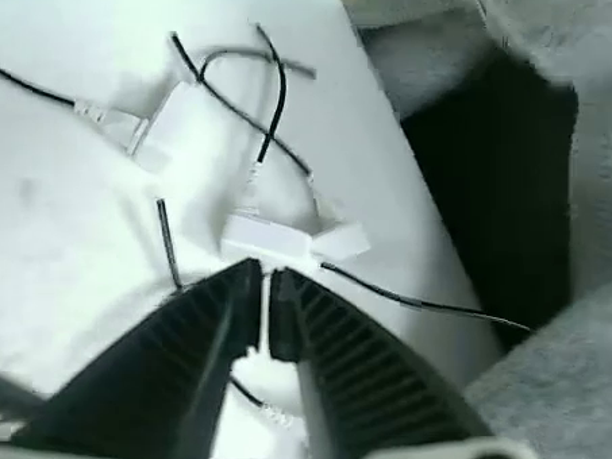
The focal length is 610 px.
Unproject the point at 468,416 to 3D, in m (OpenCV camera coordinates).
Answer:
(0.023, 0.026, 0.089)

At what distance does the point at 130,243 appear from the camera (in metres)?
0.317

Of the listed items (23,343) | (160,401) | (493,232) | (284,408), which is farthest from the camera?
(493,232)

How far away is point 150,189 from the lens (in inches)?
13.05

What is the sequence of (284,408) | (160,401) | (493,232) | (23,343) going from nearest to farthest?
(160,401) → (23,343) → (284,408) → (493,232)

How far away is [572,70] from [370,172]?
0.153m

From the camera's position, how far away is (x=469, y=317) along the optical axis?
442mm

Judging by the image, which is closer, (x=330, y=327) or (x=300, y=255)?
(x=330, y=327)

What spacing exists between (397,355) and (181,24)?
1.064 ft

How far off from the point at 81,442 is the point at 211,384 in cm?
2.3

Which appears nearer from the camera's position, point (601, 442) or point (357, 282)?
point (601, 442)

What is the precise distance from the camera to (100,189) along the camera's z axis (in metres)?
0.315

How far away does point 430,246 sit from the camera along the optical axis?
442 mm

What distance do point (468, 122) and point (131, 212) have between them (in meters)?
0.232

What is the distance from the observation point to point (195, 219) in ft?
1.121

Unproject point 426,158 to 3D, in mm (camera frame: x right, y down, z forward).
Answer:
(88, -52, 452)

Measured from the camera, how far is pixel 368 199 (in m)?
0.422

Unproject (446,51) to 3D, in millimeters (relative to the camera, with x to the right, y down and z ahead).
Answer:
(95, -120, 412)

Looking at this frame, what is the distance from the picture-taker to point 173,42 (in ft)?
1.203

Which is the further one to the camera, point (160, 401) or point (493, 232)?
point (493, 232)

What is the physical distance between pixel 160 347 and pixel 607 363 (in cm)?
24.7

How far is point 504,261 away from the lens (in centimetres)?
40.8

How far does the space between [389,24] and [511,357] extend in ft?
0.770
